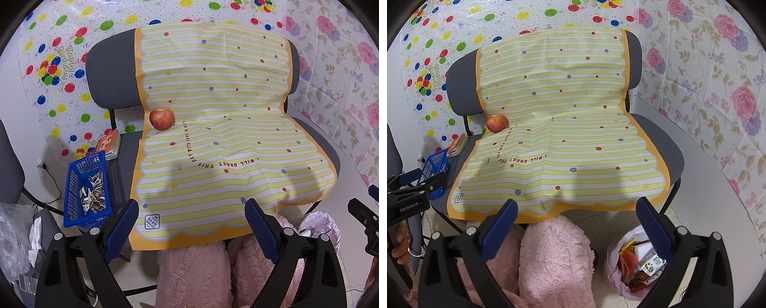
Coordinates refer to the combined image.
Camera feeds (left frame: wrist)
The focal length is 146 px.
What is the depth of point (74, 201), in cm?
23.0
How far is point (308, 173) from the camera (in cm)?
29.2
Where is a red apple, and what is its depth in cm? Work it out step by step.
Position in the image: (162, 118)
Endpoints: (149, 120), (175, 119)
Apparent size = √((175 − 149)² + (120 − 119)²) = 26 px
Physical size ≈ 8.1 cm
Distance = focal length × physical size / apparent size = 146 × 8.1 / 26 = 45.5 cm
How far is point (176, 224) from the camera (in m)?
0.242
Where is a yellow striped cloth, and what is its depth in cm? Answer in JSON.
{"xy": [224, 132], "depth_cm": 41.9}
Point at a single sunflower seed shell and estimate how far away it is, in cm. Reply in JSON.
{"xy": [178, 165], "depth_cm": 33.3}
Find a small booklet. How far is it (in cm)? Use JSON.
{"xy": [107, 142], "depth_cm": 38.4}
